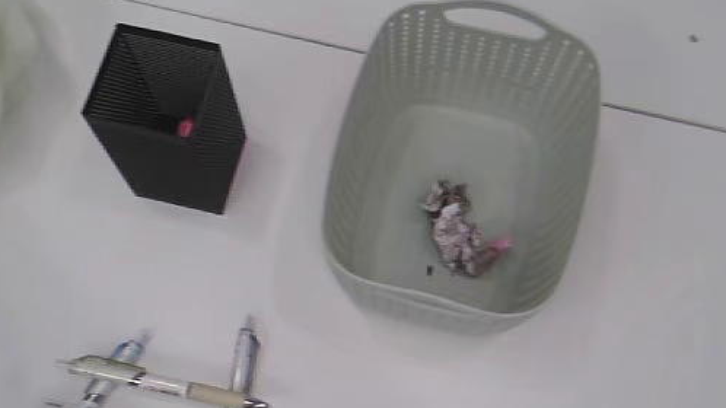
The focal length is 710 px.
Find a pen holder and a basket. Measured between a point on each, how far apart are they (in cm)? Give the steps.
Pen holder: at (169, 115), depth ≈ 55.2 cm
Basket: at (467, 159), depth ≈ 54.9 cm
Difference in the image plane ≈ 23.1 cm
Depth difference = 55.2 − 54.9 = 0.3 cm
Distance = √(difference in the image plane² + depth difference²) = √(23.1² + 0.3²) = 23.1 cm
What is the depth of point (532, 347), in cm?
50.1
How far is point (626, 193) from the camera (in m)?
0.536
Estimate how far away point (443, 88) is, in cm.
54.7
